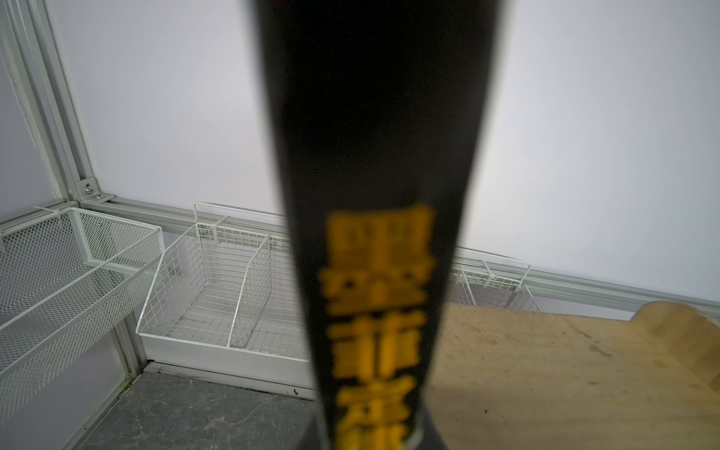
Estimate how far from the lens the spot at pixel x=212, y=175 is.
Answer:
roughly 0.417 meters
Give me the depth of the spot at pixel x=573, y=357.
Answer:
roughly 0.258 meters
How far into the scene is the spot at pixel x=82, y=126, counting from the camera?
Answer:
roughly 0.400 meters
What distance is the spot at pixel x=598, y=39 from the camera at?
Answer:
roughly 0.315 meters
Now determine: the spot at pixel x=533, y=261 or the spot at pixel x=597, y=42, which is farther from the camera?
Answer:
the spot at pixel x=533, y=261
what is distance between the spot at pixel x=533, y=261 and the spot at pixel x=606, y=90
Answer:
roughly 0.257 meters
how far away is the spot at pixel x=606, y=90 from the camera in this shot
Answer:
roughly 0.336 meters
